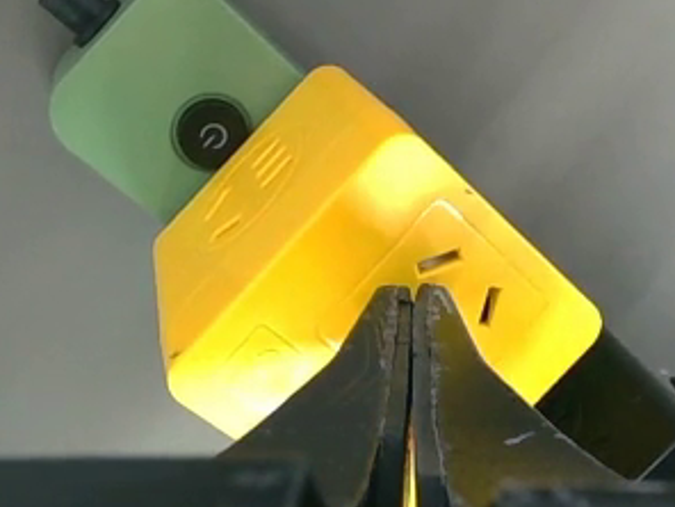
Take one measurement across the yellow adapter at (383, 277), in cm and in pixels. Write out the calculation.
True size ~ 5.6 cm
Edges: (231, 436), (470, 187)
Apparent size = sqrt((470 - 231)**2 + (436 - 187)**2) = 345 px
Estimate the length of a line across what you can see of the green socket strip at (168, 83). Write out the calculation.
True size ~ 4.5 cm
Edges: (92, 165), (236, 12)
Apparent size = sqrt((236 - 92)**2 + (165 - 12)**2) = 210 px
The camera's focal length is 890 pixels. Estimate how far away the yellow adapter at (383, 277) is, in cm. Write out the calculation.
Depth = focal length * true size / apparent size = 890 * 5.6 / 345 = 14.4 cm
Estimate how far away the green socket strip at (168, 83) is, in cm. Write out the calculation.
Depth = focal length * true size / apparent size = 890 * 4.5 / 210 = 19.1 cm
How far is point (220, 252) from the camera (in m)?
0.158
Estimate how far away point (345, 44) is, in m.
0.225
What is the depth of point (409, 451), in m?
0.087
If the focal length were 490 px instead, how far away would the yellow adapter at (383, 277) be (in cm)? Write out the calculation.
Depth = focal length * true size / apparent size = 490 * 5.6 / 345 = 8.0 cm
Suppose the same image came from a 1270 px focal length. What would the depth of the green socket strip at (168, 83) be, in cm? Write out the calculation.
Depth = focal length * true size / apparent size = 1270 * 4.5 / 210 = 27.2 cm
